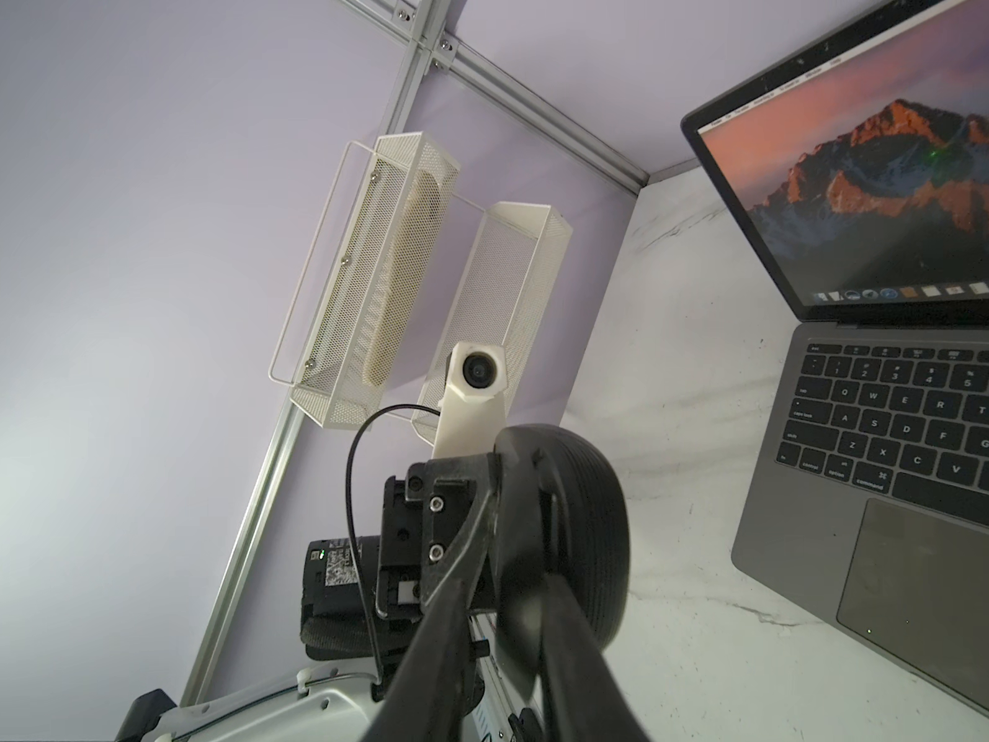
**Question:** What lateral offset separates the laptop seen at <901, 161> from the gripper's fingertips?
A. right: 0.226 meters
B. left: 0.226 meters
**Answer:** A

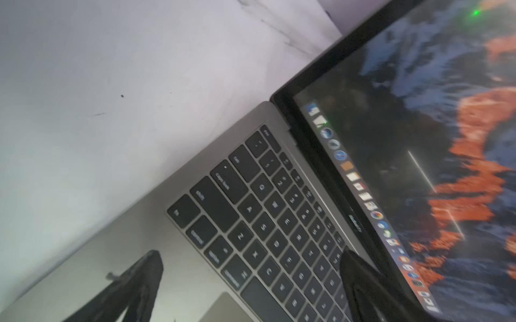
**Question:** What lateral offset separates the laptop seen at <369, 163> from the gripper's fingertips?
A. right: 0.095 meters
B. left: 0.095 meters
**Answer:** A

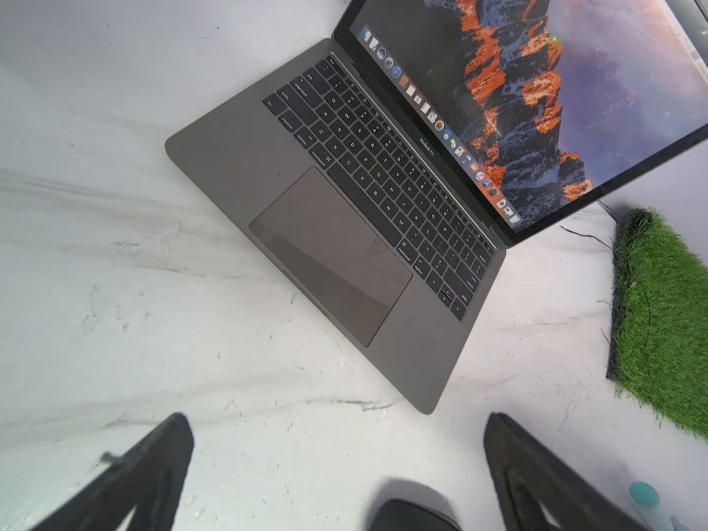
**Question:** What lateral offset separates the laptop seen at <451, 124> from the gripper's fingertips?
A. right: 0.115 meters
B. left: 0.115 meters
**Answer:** A

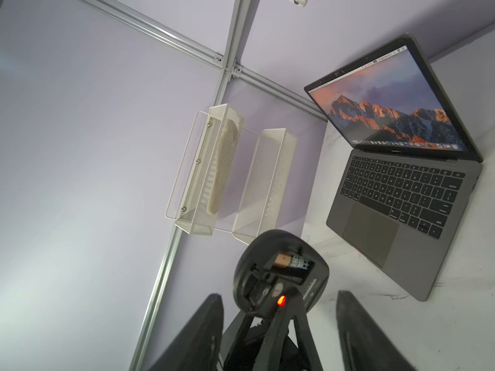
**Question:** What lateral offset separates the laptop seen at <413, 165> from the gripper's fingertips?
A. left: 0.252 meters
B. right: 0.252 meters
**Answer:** B

